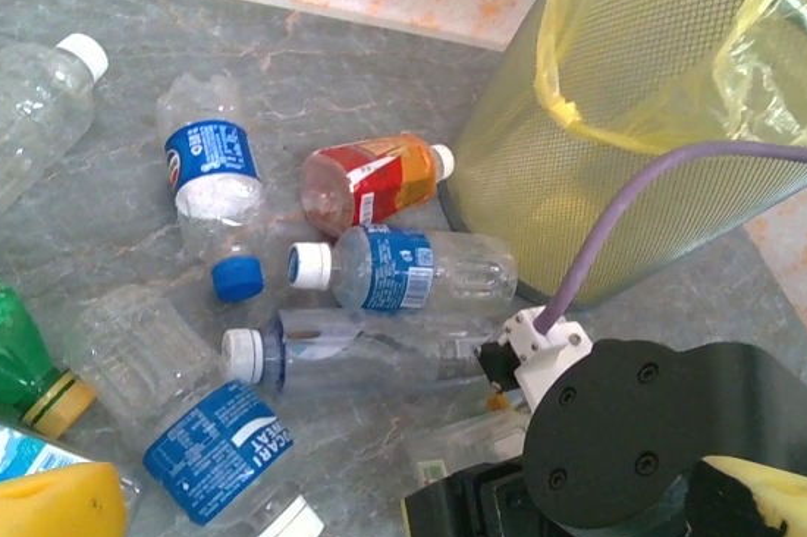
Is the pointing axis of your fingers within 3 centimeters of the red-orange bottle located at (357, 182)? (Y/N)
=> N
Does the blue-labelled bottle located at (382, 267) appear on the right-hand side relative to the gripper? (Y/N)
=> N
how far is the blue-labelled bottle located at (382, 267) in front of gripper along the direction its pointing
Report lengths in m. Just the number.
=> 0.268
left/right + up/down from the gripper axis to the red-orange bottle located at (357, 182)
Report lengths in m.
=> 0.031 left and 0.043 down
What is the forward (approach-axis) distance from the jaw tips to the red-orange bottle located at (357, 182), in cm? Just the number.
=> 31.5
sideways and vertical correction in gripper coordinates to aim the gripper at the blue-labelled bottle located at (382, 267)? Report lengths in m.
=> 0.013 left and 0.085 down
